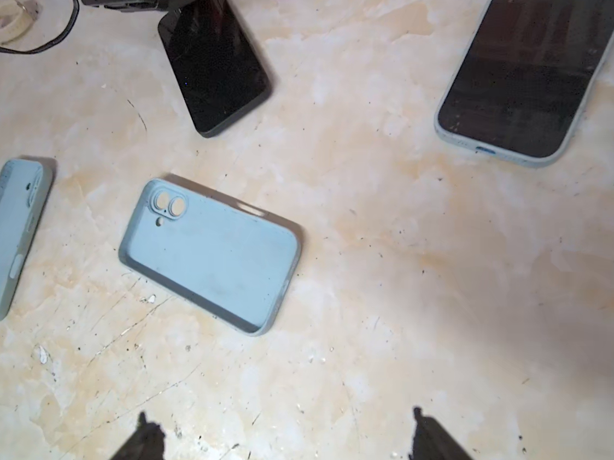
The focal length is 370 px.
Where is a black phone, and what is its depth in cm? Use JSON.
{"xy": [214, 64], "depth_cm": 31.3}
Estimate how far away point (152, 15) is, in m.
0.37
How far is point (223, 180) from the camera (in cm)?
29.3
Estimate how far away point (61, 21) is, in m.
0.43
